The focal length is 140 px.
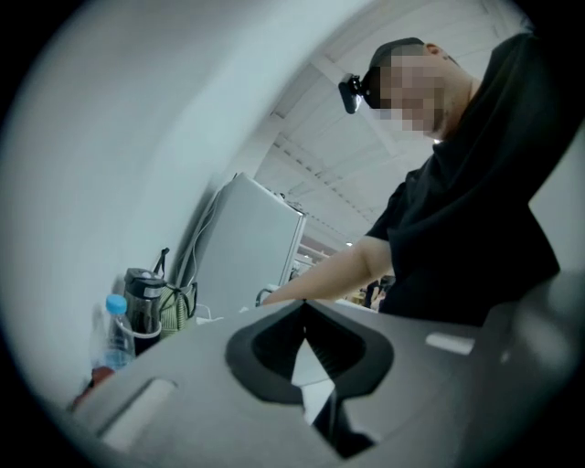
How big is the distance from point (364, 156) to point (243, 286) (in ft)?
7.209

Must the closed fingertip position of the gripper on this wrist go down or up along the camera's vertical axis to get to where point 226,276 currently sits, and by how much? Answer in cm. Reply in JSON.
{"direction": "down", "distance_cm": 14.9}

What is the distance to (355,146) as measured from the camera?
5.440 ft

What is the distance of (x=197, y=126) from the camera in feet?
0.750

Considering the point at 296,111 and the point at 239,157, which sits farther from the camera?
the point at 296,111

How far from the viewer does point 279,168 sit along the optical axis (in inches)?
102.35

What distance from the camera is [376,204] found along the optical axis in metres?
2.766

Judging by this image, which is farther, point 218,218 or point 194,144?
point 218,218

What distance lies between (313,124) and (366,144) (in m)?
0.760

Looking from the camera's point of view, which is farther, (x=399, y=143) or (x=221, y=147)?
(x=399, y=143)

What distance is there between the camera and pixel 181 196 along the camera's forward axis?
13.87 inches

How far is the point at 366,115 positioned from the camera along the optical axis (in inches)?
41.87

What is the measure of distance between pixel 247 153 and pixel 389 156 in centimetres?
187.4

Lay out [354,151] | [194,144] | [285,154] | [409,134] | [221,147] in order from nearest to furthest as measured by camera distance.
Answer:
[194,144] → [221,147] → [409,134] → [354,151] → [285,154]

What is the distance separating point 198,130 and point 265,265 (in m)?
0.673

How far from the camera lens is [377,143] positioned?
1491 millimetres

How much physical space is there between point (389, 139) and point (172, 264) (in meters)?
2.176

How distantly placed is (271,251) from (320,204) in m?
2.919

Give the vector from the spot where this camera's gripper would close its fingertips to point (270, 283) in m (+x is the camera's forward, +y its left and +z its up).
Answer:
(0.666, 0.164, -0.242)

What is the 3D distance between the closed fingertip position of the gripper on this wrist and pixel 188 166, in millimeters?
436

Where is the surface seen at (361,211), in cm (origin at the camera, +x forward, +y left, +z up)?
(325.4, -162.0, 55.2)

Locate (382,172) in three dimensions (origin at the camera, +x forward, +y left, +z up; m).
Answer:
(1.908, -1.377, 0.987)

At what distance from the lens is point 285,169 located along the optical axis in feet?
8.451

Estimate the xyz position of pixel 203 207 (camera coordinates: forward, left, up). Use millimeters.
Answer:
(726, 556, 153)

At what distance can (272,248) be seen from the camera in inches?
31.23

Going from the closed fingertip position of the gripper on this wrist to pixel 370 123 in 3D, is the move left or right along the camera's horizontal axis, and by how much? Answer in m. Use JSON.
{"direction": "right", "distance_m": 0.771}

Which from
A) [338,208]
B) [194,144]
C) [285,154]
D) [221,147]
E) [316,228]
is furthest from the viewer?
[316,228]
